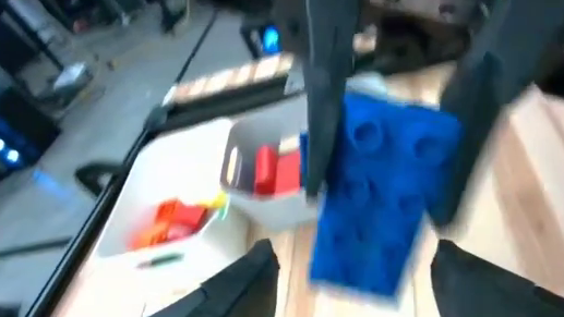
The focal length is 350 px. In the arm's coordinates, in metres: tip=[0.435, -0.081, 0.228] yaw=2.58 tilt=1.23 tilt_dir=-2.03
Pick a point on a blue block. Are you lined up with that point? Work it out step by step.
Blue block: at (396, 144)
Spot straight below the gripper: (353, 259)
Gap right in the image ≈ 0.020 m
Gap up in the image ≈ 0.006 m
Image right, in the arm's axes = (cos(yaw), sin(yaw)) = (cos(2.58), sin(2.58)) = (-0.846, 0.533)
Image up, in the arm's axes = (-sin(yaw), cos(yaw)) = (-0.533, -0.846)
Move = gap right × image right + gap up × image up = 0.020 × (-0.846, 0.533) + 0.006 × (-0.533, -0.846) = (-0.020, 0.006) m
Target = tip + move = (0.435, -0.081) + (-0.020, 0.006) = (0.415, -0.075) m
Length of the move = √((-0.020)² + 0.006²) = 0.021 m
Lined up (within 0.02 m)? 0.021 ≥ 0.02, so no
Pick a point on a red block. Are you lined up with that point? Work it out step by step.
Red block: at (289, 161)
Spot straight below the gripper: (353, 259)
Gap right in the image ≈ -0.088 m
Gap up in the image ≈ 0.267 m
Image right, in the arm's axes = (cos(yaw), sin(yaw)) = (cos(2.58), sin(2.58)) = (-0.846, 0.533)
Image up, in the arm's axes = (-sin(yaw), cos(yaw)) = (-0.533, -0.846)
Move = gap right × image right + gap up × image up = -0.088 × (-0.846, 0.533) + 0.267 × (-0.533, -0.846) = (-0.068, -0.273) m
Target = tip + move = (0.435, -0.081) + (-0.068, -0.273) = (0.367, -0.354) m
Length of the move = √((-0.068)² + (-0.273)²) = 0.281 m
Lined up (within 0.02 m)? 0.281 ≥ 0.02, so no
